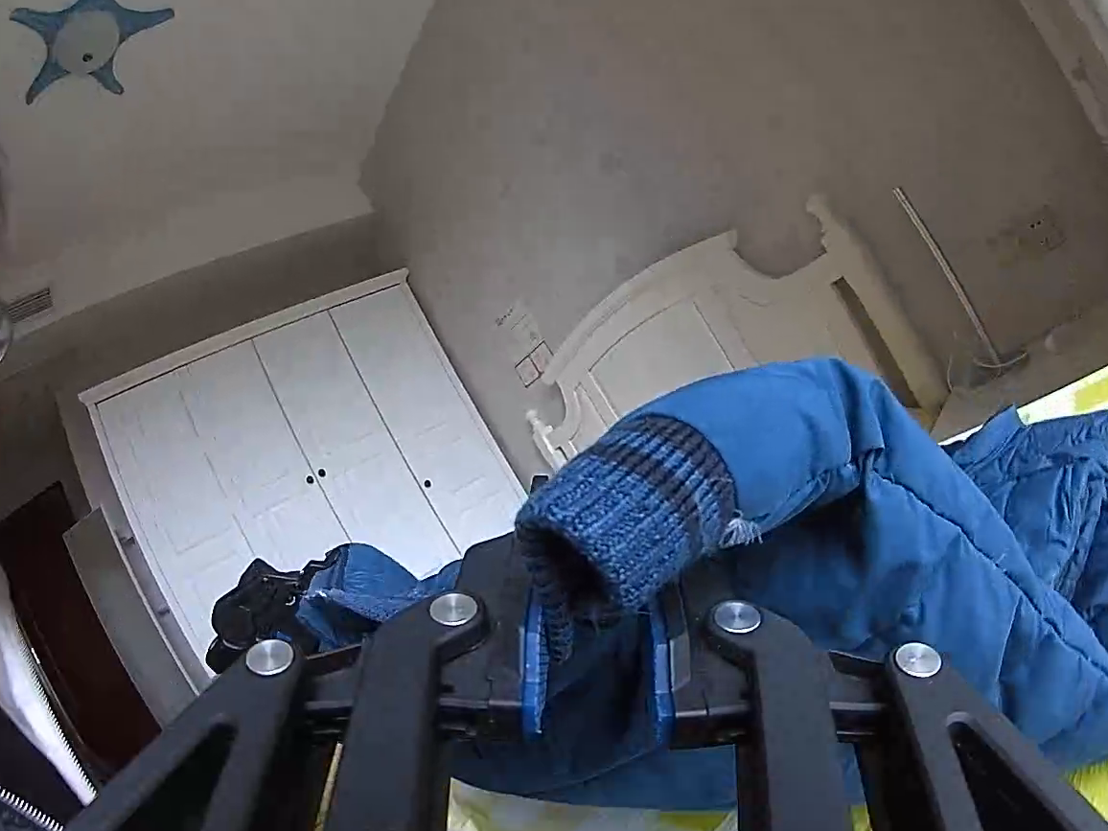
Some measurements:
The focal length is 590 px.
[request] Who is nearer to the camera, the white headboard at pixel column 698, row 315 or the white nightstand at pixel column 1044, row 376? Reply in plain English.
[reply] Of the white headboard at pixel column 698, row 315 and the white nightstand at pixel column 1044, row 376, the camera is closer to the white nightstand.
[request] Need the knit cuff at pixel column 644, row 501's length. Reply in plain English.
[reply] The actual length of the knit cuff at pixel column 644, row 501 is close to 1.5 inches.
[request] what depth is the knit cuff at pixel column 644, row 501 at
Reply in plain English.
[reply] The depth at the knit cuff at pixel column 644, row 501 is 3.5 inches.
